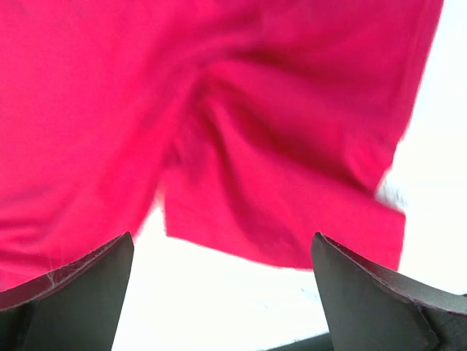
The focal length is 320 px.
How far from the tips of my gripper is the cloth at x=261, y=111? 12.8 cm, roughly.
